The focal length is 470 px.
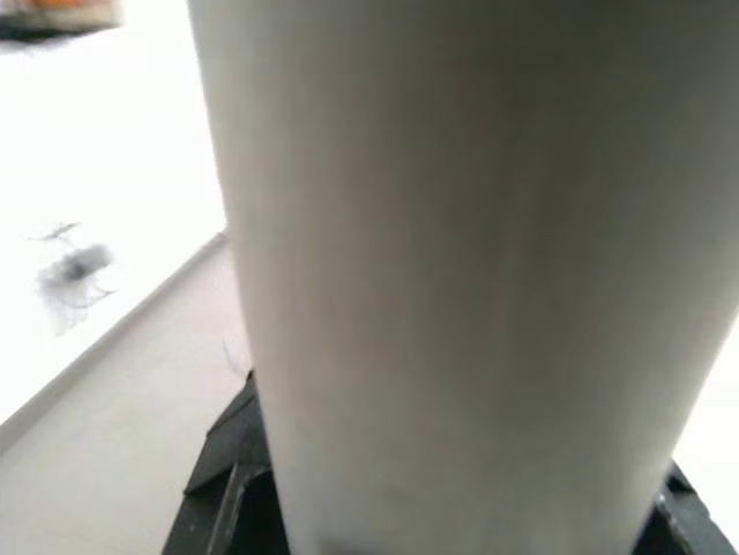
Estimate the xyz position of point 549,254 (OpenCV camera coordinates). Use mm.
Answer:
(16, -1, 42)

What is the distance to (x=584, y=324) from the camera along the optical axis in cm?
4.5

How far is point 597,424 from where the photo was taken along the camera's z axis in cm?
5.2

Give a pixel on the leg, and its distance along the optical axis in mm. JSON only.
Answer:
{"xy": [462, 256], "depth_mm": 42}

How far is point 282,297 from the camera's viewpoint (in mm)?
53

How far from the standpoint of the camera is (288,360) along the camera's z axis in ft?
0.184

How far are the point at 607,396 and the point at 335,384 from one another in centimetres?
3.0

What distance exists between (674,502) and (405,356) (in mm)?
46

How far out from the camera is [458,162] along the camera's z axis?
0.040 metres

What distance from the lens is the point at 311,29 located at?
4.0 cm

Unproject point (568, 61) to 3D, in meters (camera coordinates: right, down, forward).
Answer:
(0.016, -0.016, 0.037)

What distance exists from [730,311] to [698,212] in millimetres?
17

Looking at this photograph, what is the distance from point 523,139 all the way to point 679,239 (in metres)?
0.019

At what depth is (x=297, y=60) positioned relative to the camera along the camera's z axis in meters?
0.041

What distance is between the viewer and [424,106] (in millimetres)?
39
